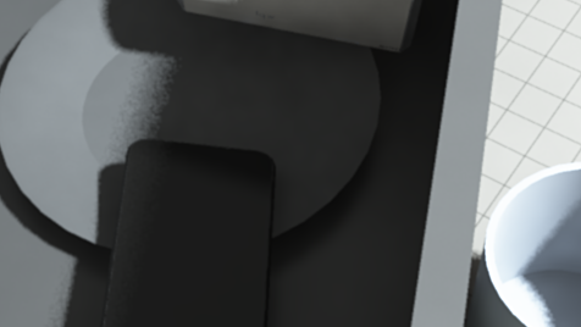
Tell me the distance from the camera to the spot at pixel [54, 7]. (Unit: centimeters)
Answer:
66.2
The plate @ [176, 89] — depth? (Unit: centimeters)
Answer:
64.3
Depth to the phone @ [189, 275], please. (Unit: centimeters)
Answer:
54.4
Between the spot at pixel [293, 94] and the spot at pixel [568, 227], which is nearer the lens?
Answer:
spot at pixel [568, 227]
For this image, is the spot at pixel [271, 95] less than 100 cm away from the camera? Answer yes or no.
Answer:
yes
